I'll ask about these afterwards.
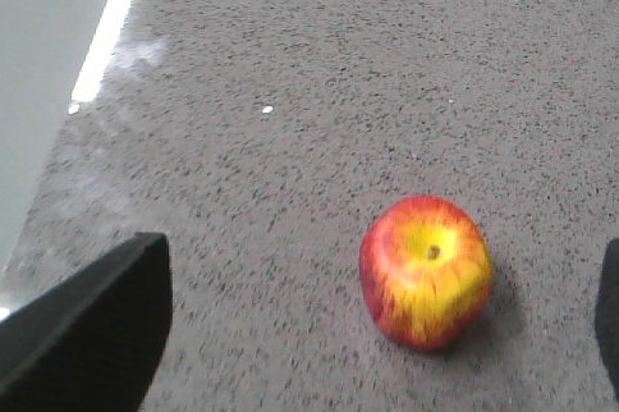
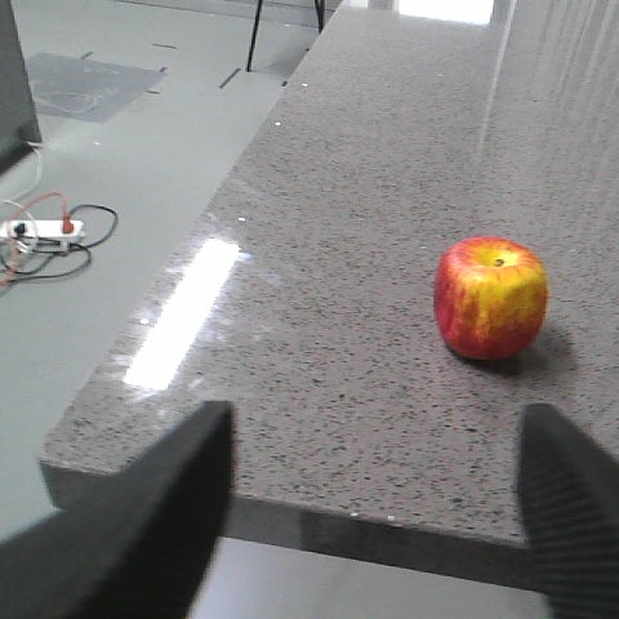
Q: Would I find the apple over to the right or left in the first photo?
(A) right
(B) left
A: A
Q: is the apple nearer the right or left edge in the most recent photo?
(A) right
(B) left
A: A
